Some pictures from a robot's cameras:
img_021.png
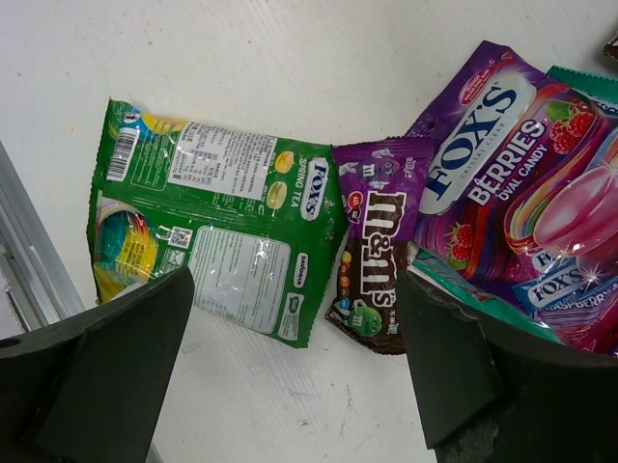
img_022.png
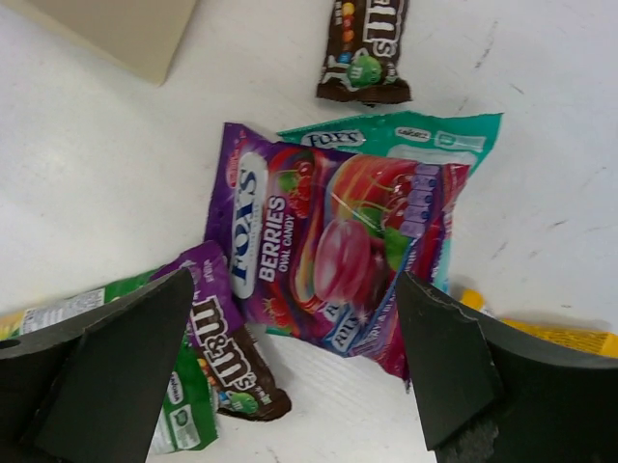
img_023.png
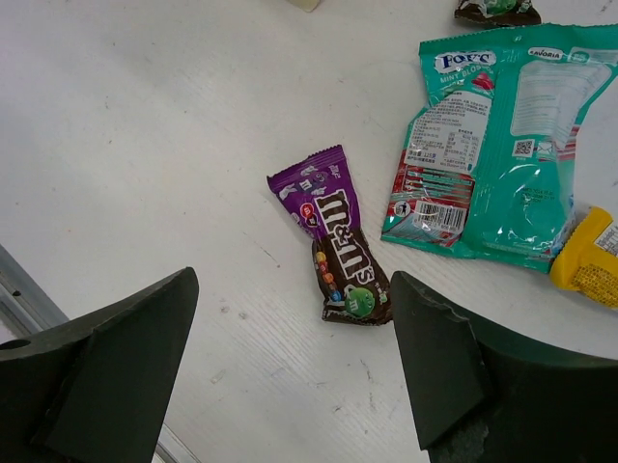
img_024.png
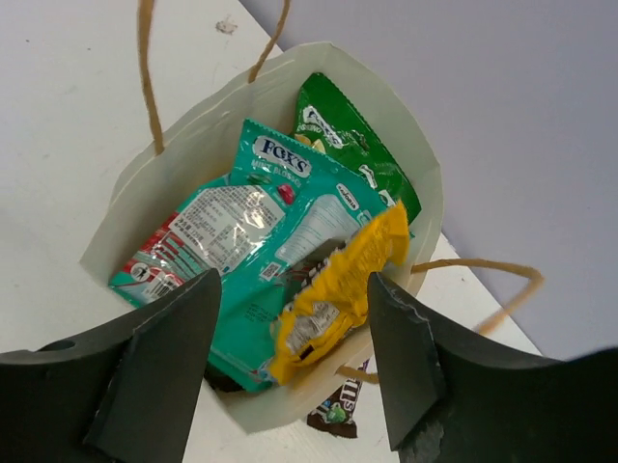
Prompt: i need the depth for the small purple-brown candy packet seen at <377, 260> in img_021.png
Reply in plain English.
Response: About 22.5 centimeters.

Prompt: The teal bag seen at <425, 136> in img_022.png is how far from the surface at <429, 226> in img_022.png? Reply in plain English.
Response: Approximately 7.4 centimeters.

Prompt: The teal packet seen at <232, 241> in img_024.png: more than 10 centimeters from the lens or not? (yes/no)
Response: Yes

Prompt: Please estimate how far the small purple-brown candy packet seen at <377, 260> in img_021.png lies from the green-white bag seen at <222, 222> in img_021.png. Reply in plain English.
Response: My estimate is 9.5 centimeters.

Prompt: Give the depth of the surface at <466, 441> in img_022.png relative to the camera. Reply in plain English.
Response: I'd say 8.5 centimeters.

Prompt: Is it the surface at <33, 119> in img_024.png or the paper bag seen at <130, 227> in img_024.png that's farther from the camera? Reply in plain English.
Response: The farther one is the surface at <33, 119> in img_024.png.

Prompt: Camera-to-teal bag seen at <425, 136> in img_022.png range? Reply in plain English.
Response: I'd estimate 23.8 centimeters.

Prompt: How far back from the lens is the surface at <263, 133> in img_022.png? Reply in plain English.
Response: About 26.7 centimeters.

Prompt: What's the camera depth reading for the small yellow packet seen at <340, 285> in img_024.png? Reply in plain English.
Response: The small yellow packet seen at <340, 285> in img_024.png sits about 21.9 centimeters away.

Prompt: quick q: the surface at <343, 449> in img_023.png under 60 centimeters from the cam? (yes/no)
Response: Yes

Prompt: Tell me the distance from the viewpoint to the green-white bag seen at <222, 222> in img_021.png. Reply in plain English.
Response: Roughly 22.7 centimeters from the viewpoint.

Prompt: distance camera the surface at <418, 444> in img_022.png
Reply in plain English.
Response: About 28.2 centimeters from the camera.

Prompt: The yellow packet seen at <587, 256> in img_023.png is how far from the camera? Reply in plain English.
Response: Roughly 24.0 centimeters.

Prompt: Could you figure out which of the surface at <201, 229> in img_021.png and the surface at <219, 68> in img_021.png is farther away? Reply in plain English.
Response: The surface at <219, 68> in img_021.png, by depth.

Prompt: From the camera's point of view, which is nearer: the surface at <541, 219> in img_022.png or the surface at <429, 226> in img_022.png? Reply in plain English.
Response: It's the surface at <429, 226> in img_022.png.

